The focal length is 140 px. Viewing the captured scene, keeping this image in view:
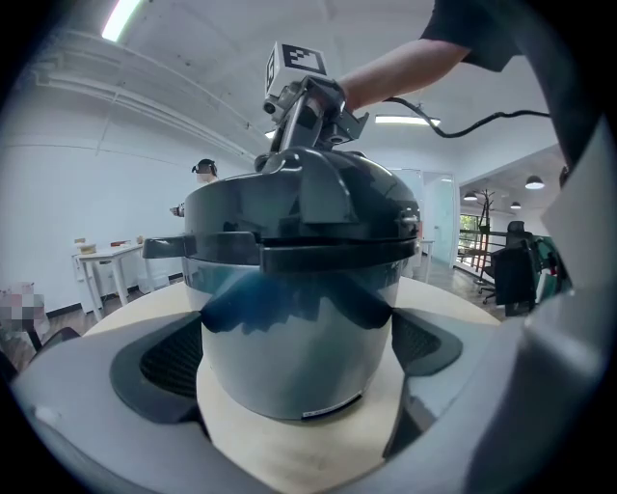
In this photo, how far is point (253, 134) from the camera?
2.905 m

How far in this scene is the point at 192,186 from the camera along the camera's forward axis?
7.655ft

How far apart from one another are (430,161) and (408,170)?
70.5 cm

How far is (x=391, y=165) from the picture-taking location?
3.033 meters

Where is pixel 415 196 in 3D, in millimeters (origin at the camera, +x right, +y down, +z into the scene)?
(2712, -1218, 2971)

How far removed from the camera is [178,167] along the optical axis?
6.539 feet

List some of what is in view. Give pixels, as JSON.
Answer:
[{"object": "lid", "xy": [308, 207]}]

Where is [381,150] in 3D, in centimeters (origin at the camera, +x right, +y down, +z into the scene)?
(189.9, -238.7, 303.0)

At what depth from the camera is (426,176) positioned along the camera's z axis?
2925mm

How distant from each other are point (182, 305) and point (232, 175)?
3.895m

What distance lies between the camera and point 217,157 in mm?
2783

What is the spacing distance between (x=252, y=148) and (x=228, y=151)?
2.449 ft

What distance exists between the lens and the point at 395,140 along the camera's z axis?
9.344ft

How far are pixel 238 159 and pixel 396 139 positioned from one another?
4.189 metres

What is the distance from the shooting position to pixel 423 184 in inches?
119.90
